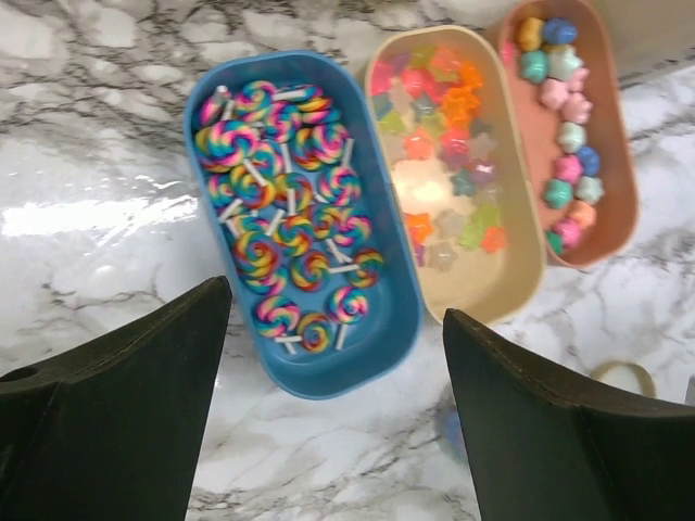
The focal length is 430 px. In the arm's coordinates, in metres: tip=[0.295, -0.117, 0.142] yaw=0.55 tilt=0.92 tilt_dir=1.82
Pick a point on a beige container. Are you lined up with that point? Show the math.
Beige container: pixel (489, 287)
Where the gripper would land, going straight down: (271, 295)
Offset right in the image ≈ 0.163 m
Offset up in the image ≈ 0.001 m
Image right, in the arm's axes = (cos(yaw), sin(yaw)) = (cos(0.55), sin(0.55)) = (0.853, 0.523)
Image up, in the arm's axes = (-sin(yaw), cos(yaw)) = (-0.523, 0.853)
Move = offset right · image right + offset up · image up = 0.163 · (0.853, 0.523) + 0.001 · (-0.523, 0.853) = (0.139, 0.086) m
Goal = tip + move = (0.295, -0.117) + (0.139, 0.086) = (0.434, -0.031) m
Distance to move = √(0.139² + 0.086²) = 0.163 m
Lined up (within 0.02 m)? 0.163 ≥ 0.02, so no
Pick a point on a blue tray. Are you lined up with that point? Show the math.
Blue tray: pixel (380, 341)
Where the gripper would land, going straight down: (271, 295)
Offset right in the image ≈ 0.073 m
Offset up in the image ≈ -0.033 m
Image right, in the arm's axes = (cos(yaw), sin(yaw)) = (cos(0.55), sin(0.55)) = (0.853, 0.523)
Image up, in the arm's axes = (-sin(yaw), cos(yaw)) = (-0.523, 0.853)
Move = offset right · image right + offset up · image up = 0.073 · (0.853, 0.523) + (-0.033) · (-0.523, 0.853) = (0.080, 0.010) m
Goal = tip + move = (0.295, -0.117) + (0.080, 0.010) = (0.375, -0.107) m
Distance to move = √(0.080² + 0.010²) = 0.081 m
Lined up (within 0.02 m)? 0.081 ≥ 0.02, so no
